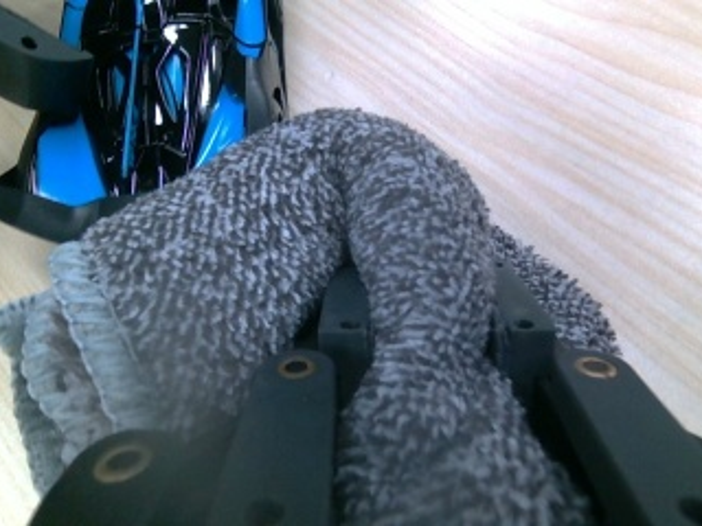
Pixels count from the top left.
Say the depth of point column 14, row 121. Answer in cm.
It's 16.4 centimeters away.
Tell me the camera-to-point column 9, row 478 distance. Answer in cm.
It's 11.9 centimeters away.
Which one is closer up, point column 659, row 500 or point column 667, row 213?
Point column 659, row 500 is closer to the camera.
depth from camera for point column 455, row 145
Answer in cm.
About 14.6 centimeters from the camera.
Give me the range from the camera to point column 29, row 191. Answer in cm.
Somewhere near 11.4 centimeters.
